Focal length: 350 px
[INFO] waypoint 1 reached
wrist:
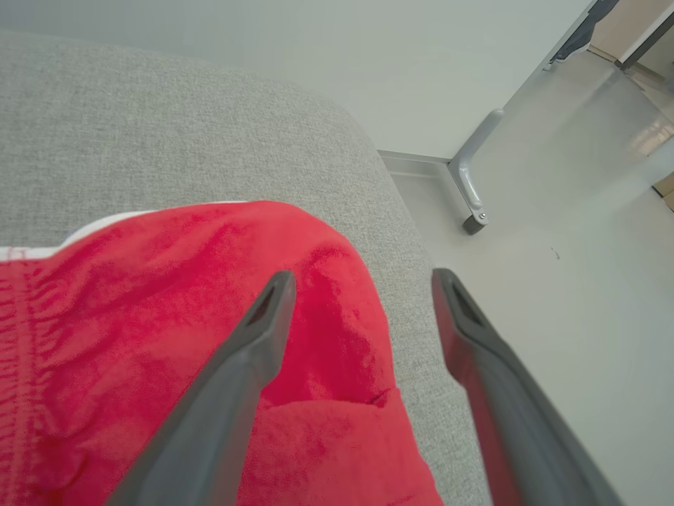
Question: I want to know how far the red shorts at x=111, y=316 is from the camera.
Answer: 11.7 cm

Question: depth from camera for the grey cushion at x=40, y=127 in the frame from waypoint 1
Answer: 19.2 cm

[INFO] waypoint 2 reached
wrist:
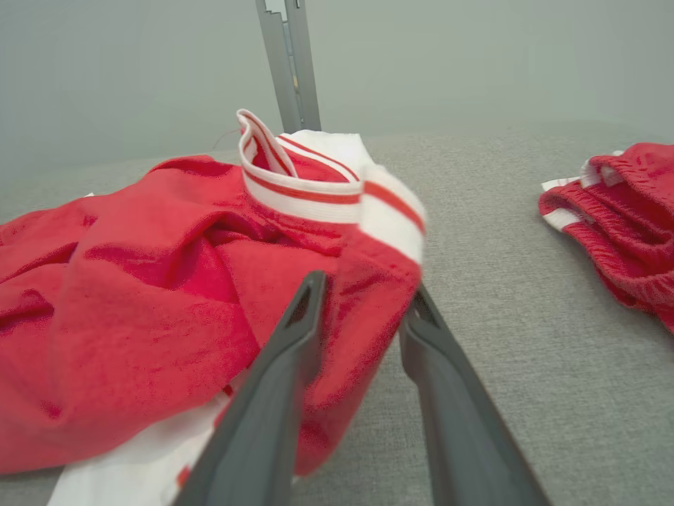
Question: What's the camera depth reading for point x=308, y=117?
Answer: 68.1 cm

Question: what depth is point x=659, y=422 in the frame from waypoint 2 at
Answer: 14.3 cm

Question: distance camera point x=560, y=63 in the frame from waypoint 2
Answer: 61.3 cm

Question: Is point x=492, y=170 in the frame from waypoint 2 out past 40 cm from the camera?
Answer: no

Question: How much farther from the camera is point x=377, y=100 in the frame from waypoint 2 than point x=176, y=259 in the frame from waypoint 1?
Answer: 52.9 cm

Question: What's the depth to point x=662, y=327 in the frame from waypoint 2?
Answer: 17.3 cm

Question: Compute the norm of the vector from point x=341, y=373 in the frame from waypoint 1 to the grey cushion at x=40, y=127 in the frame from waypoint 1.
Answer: 21.2 cm

